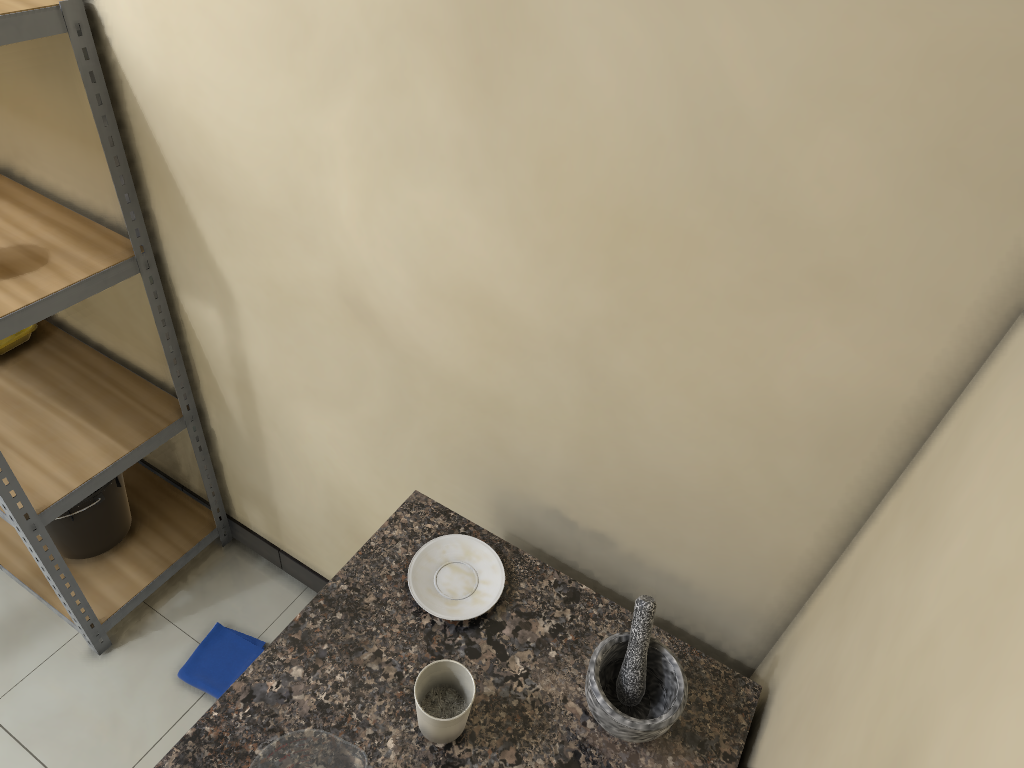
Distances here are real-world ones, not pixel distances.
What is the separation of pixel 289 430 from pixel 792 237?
119.7cm

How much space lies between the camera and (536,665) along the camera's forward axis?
97.8cm

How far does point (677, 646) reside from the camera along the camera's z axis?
1.023 m

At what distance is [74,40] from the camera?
1.135 m

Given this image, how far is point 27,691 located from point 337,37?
1.781m

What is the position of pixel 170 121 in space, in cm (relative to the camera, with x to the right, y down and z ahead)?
(-59.5, -45.8, 119.5)

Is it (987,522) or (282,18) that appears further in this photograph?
(282,18)

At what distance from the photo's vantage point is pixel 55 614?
1.882 m

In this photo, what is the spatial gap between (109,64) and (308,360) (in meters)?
0.617

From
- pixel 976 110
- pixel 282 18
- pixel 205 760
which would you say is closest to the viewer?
pixel 976 110

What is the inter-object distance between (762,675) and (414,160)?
961 millimetres

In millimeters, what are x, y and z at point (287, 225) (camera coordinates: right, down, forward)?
(-388, -274, 1184)

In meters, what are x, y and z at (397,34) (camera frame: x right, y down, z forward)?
(-0.145, -0.443, 0.868)

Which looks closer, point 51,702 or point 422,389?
point 422,389

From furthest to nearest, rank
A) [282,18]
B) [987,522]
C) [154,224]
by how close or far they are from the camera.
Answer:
1. [154,224]
2. [282,18]
3. [987,522]

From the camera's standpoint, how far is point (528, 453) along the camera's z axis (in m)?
1.183

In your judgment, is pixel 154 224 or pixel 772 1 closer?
pixel 772 1

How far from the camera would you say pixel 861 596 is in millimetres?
759

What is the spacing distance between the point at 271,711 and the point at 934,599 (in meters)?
0.780

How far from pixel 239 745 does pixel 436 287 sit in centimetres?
68.1

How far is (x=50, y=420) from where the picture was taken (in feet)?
5.443

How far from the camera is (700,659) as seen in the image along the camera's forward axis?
3.318 ft

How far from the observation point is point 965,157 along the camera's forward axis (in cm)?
63.0
